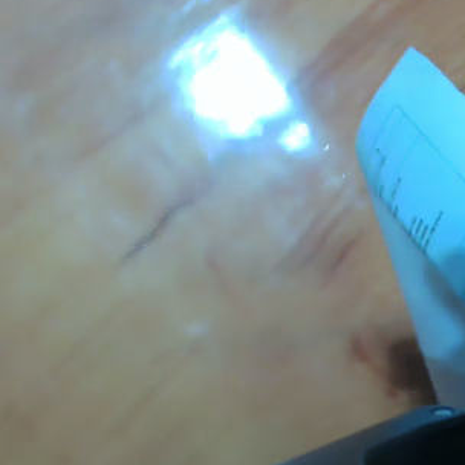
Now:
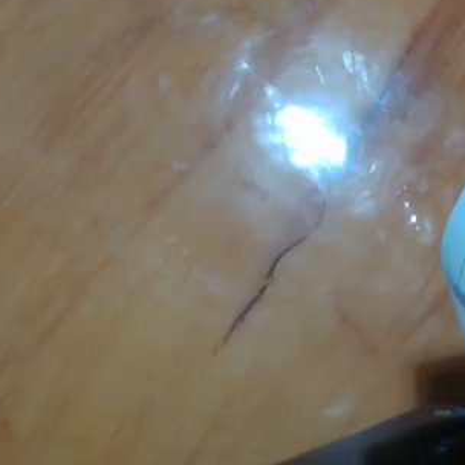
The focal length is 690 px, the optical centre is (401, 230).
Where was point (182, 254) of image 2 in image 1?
[101, 196]
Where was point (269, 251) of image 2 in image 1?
[166, 206]
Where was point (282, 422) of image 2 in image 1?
[151, 329]
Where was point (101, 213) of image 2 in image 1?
[45, 154]
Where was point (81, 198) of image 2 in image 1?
[32, 140]
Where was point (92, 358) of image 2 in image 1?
[17, 258]
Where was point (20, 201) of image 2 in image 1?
out of view
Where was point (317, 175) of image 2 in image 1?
[211, 160]
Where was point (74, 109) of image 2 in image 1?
[39, 74]
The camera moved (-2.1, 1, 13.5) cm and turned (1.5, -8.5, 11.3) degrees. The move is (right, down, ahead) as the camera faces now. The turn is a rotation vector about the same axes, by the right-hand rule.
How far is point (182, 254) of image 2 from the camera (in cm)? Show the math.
Match in image 1: (101, 196)
Lens distortion: small
Without the rotation = (101, 196) rotated by (-1.5, 8.5, -11.3) degrees = (216, 262)
Disparity in x = 216 − 182 = 34 px
Pixels from centre = 216 − 401 = -185 px
Depth = (focal length × move right − pixels from centre × move ahead) / disparity = (690 × (-2.1) − (-185) × 13.5) / 34 = (-1449 − (-2497.5)) / 34 = 1048.5 / 34 = 30.8 cm
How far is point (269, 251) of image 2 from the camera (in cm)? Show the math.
Match in image 1: (166, 206)
Lens distortion: small
Without the rotation = (166, 206) rotated by (-1.5, 8.5, -11.3) degrees = (276, 259)
Disparity in y = 259 − 251 = 8 px, too small to triangulate
Depth ≈ 30.0 cm
